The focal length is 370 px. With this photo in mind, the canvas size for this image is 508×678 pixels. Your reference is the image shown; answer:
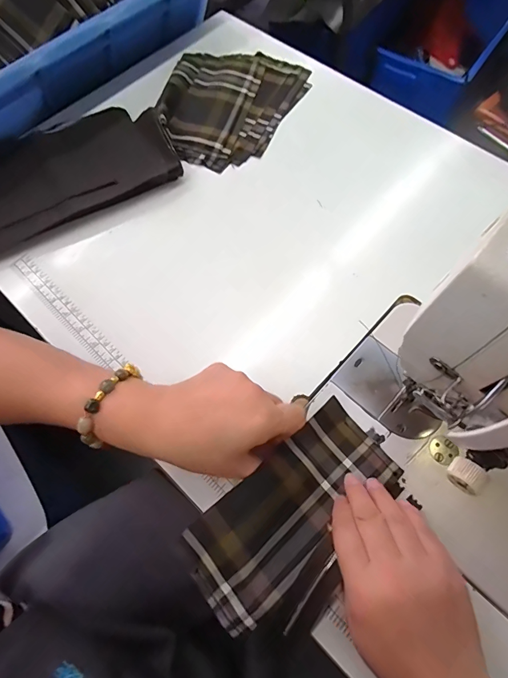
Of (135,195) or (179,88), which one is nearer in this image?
(135,195)

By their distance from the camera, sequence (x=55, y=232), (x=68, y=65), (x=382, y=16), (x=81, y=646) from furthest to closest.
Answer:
(x=382, y=16) → (x=68, y=65) → (x=55, y=232) → (x=81, y=646)

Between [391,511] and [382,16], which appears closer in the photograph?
[391,511]

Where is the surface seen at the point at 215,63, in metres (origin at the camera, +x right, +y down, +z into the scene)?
(-0.055, -0.395, 0.524)

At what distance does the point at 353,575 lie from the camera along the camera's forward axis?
241 mm

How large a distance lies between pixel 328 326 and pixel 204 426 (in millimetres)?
395

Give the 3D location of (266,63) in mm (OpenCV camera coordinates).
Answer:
(18, -397, 527)

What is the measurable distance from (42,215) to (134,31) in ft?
1.02

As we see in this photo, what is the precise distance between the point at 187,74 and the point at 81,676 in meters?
0.65

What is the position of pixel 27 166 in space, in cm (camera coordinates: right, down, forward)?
(-28.5, -21.7, 45.9)

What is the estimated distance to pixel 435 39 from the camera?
111.4cm

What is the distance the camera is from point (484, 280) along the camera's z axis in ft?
0.50

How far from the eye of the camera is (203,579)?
0.923ft

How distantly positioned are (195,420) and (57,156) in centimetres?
40.9

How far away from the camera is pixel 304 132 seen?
19.66 inches

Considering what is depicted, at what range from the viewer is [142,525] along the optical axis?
1.321 ft

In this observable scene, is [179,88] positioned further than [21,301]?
Yes

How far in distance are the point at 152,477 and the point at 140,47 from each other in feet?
1.99

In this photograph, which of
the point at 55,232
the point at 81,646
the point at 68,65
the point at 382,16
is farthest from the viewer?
the point at 382,16

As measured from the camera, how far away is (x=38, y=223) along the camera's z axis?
42.1 cm

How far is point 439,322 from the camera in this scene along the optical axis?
0.588ft

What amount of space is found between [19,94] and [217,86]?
0.25 metres

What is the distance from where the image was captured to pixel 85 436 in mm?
271
